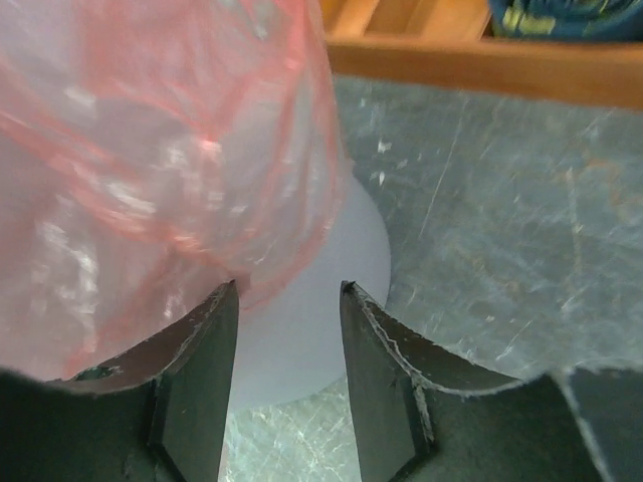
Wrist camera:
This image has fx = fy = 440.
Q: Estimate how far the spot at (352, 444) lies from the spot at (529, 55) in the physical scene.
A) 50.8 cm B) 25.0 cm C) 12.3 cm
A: B) 25.0 cm
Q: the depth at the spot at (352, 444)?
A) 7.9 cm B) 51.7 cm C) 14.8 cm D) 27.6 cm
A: D) 27.6 cm
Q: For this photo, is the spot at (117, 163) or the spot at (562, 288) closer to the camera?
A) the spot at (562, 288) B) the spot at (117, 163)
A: B) the spot at (117, 163)
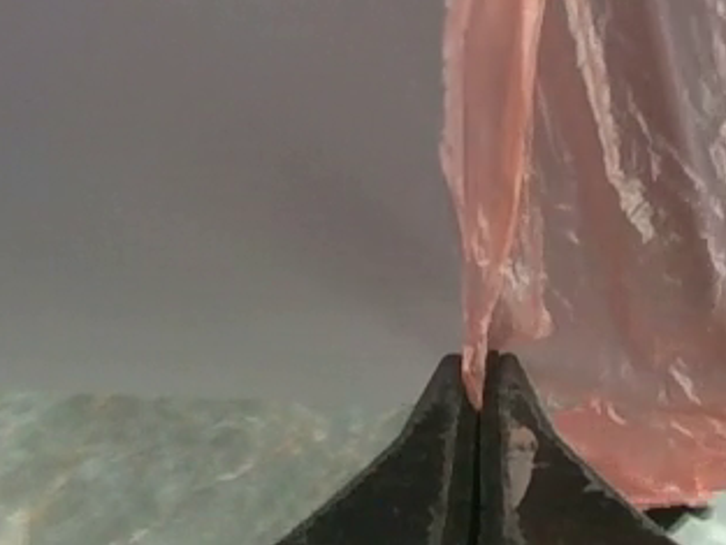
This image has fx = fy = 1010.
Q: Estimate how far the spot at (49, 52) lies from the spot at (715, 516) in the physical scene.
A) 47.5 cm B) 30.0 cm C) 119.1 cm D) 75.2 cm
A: A) 47.5 cm
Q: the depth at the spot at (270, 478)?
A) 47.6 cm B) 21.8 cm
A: A) 47.6 cm
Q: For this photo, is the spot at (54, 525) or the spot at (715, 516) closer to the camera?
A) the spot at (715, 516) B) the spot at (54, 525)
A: B) the spot at (54, 525)
